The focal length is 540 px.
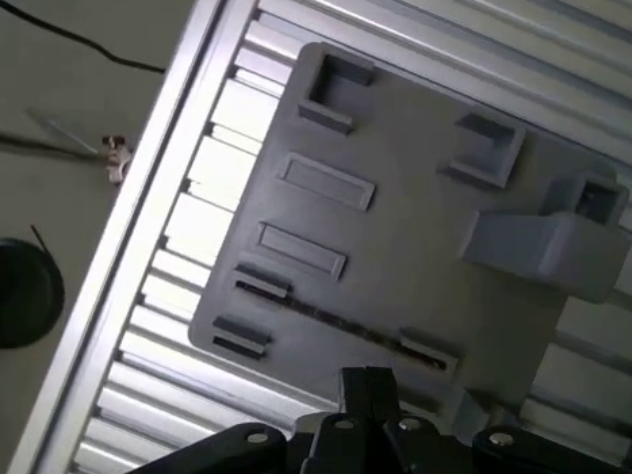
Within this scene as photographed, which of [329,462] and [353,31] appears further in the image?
[353,31]

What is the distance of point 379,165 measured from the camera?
33.4 centimetres

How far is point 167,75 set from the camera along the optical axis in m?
0.344

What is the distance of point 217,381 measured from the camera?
1.145 ft

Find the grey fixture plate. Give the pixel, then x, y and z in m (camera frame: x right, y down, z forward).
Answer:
(416, 220), at (0.063, -0.011, 0.335)

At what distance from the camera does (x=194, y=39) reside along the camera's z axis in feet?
1.110

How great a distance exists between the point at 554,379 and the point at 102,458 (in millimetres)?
300

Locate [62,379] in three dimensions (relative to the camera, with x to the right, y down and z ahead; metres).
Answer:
(-0.164, 0.092, 0.348)

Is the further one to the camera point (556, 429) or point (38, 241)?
point (38, 241)

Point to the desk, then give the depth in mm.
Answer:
[537,15], 336 mm

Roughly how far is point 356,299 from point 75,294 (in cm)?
97.2

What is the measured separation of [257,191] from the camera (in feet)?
1.096

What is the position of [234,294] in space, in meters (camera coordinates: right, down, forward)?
(-0.050, 0.036, 0.333)

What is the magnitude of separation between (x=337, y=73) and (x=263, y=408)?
8.59 inches

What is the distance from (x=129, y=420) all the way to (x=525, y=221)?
0.899ft

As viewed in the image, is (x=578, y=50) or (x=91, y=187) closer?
(x=578, y=50)

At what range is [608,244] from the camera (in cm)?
19.9

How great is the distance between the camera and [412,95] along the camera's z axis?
13.07 inches

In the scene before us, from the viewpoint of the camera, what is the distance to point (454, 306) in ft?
1.113
